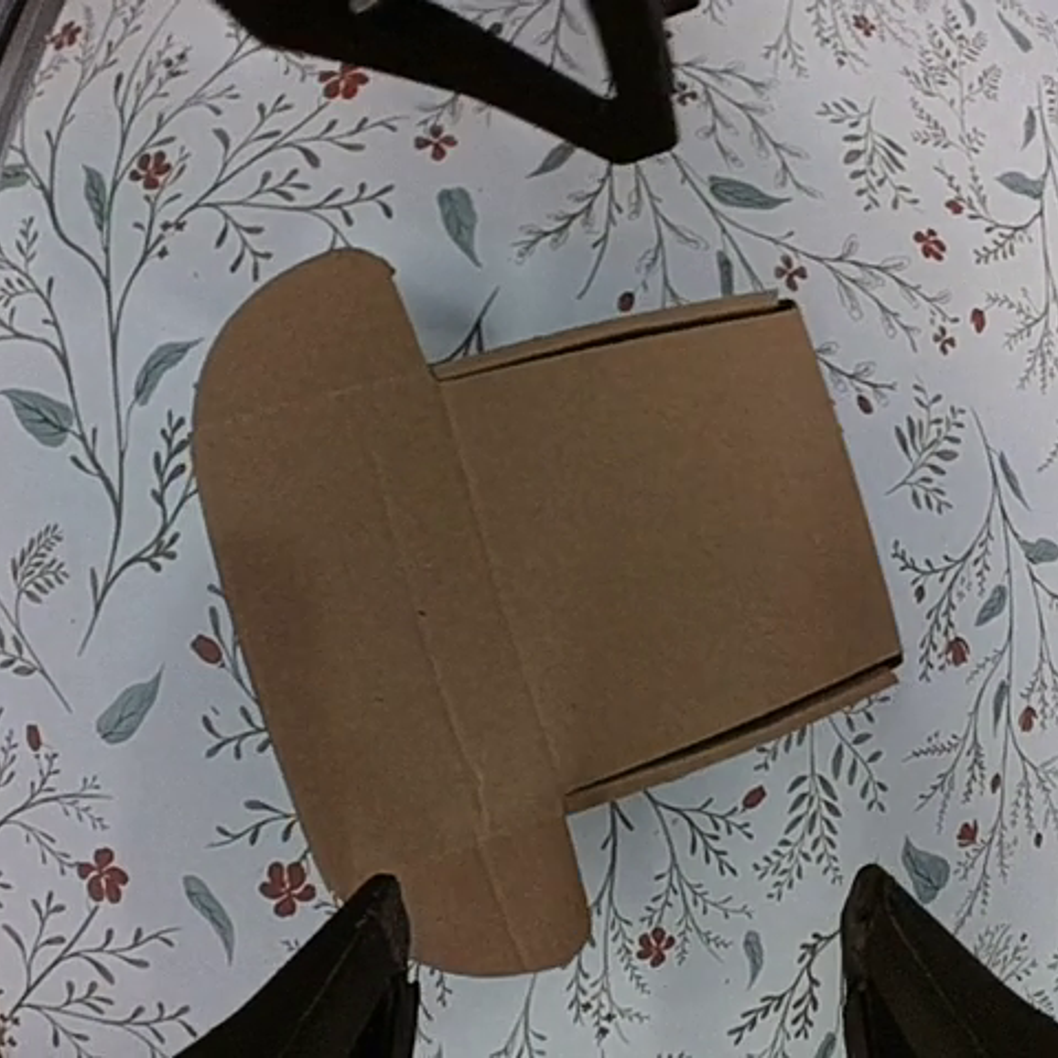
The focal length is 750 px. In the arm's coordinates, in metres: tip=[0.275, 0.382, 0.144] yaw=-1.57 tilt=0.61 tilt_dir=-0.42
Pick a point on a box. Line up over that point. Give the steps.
Box: at (536, 578)
Going straight down, the gripper lands at: (533, 792)
Offset right in the picture: about 0.002 m
Offset up in the picture: about 0.050 m
Picture right, in the arm's axes = (cos(yaw), sin(yaw)) = (cos(-1.57), sin(-1.57)) = (0.001, -1.000)
Picture up, in the arm's axes = (-sin(yaw), cos(yaw)) = (1.000, 0.001)
Move = offset right * picture right + offset up * picture up = 0.002 * (0.001, -1.000) + 0.050 * (1.000, 0.001) = (0.050, -0.002) m
New position = tip + move = (0.275, 0.382) + (0.050, -0.002) = (0.325, 0.380) m
Length of the move = sqrt(0.050^2 + (-0.002)^2) = 0.050 m
Already lined up (within 0.02 m)? 0.050 >= 0.02, so no
